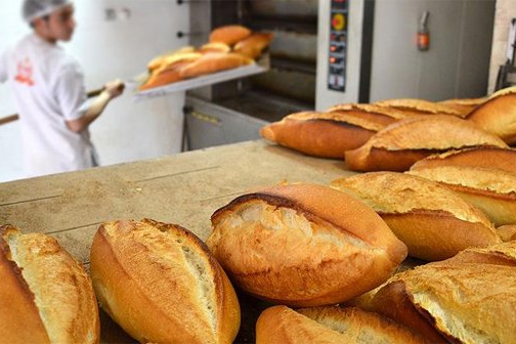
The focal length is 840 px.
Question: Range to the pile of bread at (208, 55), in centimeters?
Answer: 372.6

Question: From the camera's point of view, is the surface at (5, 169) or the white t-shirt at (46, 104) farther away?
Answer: surface at (5, 169)

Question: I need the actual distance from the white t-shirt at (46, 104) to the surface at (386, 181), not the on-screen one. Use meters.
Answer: 2.012

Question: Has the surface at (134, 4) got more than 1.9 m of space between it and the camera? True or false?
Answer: true

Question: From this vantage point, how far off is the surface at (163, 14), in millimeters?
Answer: 4647

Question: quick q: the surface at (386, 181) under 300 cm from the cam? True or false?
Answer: true

